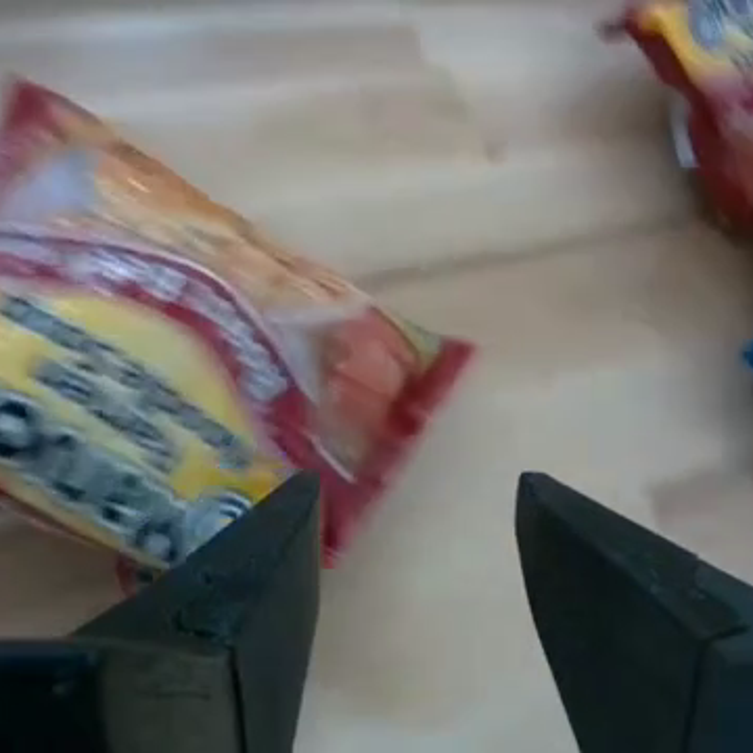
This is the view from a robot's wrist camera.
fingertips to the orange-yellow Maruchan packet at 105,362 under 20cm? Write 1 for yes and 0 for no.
1

